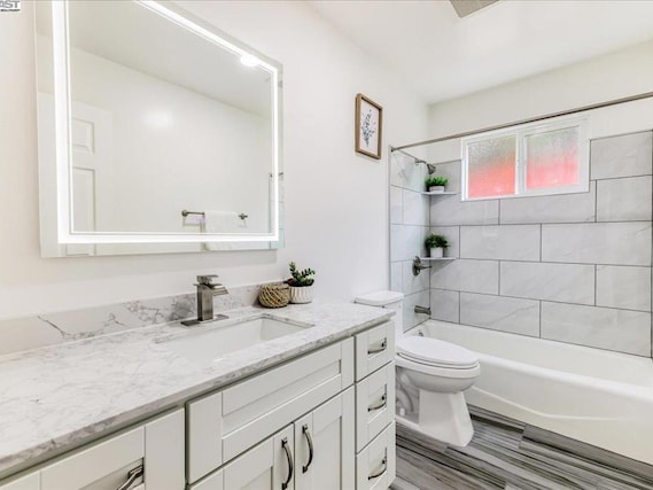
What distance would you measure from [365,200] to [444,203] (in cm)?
121

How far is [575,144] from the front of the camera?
2.51m

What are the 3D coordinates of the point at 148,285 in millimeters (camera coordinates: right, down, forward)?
(-648, 145, 1095)

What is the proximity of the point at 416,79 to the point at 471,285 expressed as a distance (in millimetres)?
1866

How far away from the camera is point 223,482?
0.73 m

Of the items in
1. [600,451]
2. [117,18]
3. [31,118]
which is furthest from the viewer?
[600,451]

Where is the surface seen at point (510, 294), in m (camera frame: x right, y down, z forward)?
(1.56, 0.42, 2.71)

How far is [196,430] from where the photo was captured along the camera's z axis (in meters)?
0.68

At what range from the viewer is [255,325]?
130cm

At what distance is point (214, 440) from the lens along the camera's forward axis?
0.72 m

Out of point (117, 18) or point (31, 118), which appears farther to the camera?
point (117, 18)

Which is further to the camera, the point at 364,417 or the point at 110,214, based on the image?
the point at 364,417

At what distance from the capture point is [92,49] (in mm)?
975

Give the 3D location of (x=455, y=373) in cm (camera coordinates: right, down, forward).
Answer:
(73, 74, 181)

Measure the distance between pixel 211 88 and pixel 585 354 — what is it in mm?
3008

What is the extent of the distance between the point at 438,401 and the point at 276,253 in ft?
4.56

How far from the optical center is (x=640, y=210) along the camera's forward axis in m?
2.22

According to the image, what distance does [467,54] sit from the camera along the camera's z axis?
7.43ft

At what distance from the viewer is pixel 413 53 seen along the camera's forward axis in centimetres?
224

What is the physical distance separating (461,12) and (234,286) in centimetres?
197

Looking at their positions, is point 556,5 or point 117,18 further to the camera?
point 556,5

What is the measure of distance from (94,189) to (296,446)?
1.03 metres

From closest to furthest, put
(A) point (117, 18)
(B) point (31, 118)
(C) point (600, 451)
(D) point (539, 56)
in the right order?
(B) point (31, 118), (A) point (117, 18), (C) point (600, 451), (D) point (539, 56)
